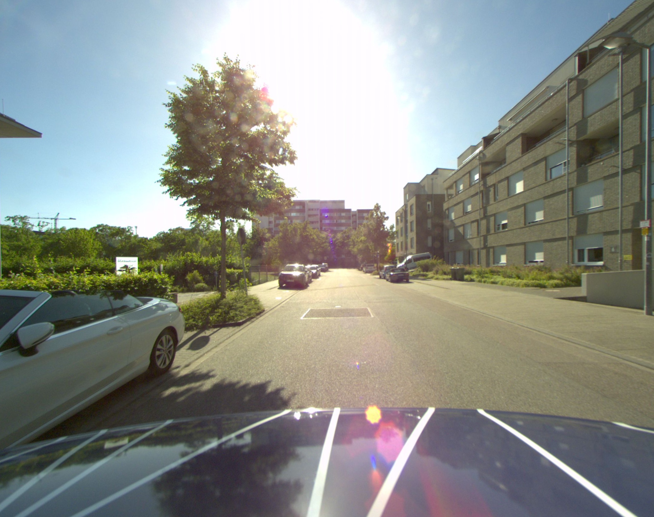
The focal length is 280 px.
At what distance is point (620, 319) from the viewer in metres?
7.45

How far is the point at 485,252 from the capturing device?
27.6m

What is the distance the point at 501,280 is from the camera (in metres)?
19.1

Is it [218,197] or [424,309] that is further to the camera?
[424,309]

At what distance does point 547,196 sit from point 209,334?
2312 cm

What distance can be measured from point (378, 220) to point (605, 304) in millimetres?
28967

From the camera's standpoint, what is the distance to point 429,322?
8.05 meters

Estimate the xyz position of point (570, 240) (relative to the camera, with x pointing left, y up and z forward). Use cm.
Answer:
(-1561, 115, 1731)

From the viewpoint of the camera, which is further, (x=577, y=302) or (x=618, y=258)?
(x=618, y=258)

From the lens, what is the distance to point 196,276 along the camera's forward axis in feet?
57.6

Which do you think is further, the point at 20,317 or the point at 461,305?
the point at 461,305

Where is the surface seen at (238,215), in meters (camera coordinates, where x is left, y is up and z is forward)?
(2.48, 1.21, 8.00)

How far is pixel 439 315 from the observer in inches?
355

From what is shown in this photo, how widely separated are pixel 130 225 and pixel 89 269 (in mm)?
63766

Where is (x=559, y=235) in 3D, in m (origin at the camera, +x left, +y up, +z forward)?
(-15.59, 1.53, 18.16)

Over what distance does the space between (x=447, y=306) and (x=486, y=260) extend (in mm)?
19953

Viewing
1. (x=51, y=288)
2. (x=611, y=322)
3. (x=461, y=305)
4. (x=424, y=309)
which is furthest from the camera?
(x=461, y=305)

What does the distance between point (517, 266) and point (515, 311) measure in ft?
47.2

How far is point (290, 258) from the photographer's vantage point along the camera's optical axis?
46353 millimetres

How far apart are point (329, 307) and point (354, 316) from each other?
2.15m

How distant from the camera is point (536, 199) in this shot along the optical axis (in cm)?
2047

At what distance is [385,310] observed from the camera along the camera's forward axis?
10265mm

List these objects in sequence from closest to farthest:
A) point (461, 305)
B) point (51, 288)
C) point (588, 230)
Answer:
point (51, 288) < point (461, 305) < point (588, 230)
